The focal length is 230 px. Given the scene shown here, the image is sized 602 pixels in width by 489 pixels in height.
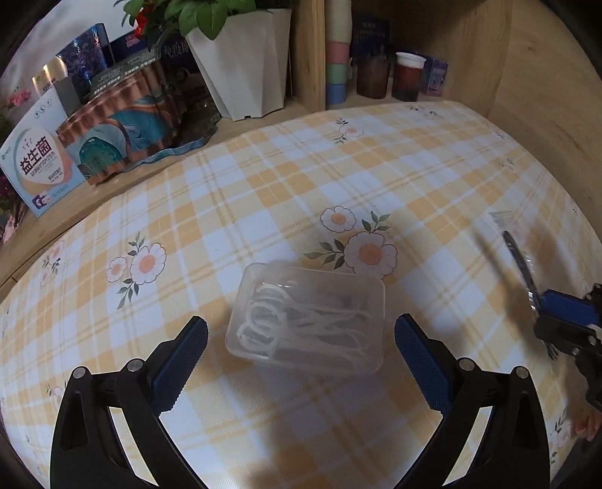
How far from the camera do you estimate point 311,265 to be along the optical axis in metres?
0.155

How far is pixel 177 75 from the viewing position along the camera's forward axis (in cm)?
31.7

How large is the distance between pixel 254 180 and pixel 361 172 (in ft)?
0.336

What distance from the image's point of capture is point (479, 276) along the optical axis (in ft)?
0.466

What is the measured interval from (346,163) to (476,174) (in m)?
0.172

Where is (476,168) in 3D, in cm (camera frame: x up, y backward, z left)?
(10.5, -22.0, -22.8)

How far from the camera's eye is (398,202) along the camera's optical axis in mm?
186

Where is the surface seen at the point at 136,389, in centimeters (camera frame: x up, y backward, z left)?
(-4.4, -5.0, 5.2)

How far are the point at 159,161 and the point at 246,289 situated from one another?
28.4cm

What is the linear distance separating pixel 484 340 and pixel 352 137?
0.247 metres

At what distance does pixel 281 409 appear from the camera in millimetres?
105

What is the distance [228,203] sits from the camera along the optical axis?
0.192m

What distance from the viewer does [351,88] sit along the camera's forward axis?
0.419m

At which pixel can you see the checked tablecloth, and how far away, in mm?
[263,195], 195 mm

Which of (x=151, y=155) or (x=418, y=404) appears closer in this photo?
(x=418, y=404)

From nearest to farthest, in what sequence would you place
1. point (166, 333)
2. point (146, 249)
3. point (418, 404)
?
point (418, 404) → point (166, 333) → point (146, 249)

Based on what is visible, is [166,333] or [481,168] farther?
[481,168]

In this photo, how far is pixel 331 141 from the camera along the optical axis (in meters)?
0.242
